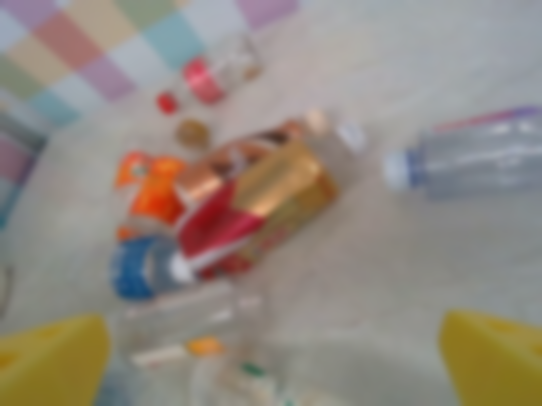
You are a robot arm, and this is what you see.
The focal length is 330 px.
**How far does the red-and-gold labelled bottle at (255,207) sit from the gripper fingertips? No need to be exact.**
179 mm

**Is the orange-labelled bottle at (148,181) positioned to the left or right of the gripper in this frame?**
Left

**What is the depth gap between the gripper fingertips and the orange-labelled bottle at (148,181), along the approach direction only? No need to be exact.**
266 mm

